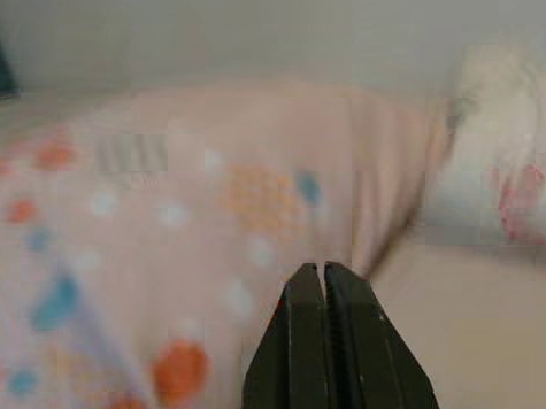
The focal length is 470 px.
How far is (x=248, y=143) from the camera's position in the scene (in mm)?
337

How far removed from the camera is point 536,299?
365mm

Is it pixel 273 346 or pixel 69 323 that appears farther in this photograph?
pixel 69 323

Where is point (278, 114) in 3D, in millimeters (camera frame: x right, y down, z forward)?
(5, -72, 377)

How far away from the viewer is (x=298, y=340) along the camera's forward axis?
0.078 metres

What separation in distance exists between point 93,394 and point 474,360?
24.1cm

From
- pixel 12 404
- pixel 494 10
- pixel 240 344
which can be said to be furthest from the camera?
pixel 494 10

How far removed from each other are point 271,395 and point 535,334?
326 millimetres

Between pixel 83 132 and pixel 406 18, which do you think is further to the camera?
pixel 406 18

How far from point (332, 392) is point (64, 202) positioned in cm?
24.7

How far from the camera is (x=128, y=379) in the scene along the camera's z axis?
0.216 metres

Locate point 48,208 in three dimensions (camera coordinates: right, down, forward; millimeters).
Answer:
(-133, 2, 278)

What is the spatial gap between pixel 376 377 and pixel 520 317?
0.331m

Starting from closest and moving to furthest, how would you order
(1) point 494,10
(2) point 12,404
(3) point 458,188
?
1. (2) point 12,404
2. (3) point 458,188
3. (1) point 494,10

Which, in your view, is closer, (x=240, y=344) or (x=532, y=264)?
(x=240, y=344)

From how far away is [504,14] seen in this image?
860mm

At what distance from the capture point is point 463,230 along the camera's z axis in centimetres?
44.7

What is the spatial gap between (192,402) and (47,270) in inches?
4.05

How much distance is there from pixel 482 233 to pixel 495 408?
19.9 centimetres

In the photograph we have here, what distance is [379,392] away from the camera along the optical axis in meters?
0.068

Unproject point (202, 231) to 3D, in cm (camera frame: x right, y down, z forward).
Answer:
(-4.1, 1.6, 27.1)

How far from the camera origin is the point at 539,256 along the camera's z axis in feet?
1.369

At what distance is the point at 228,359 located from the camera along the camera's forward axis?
0.239m
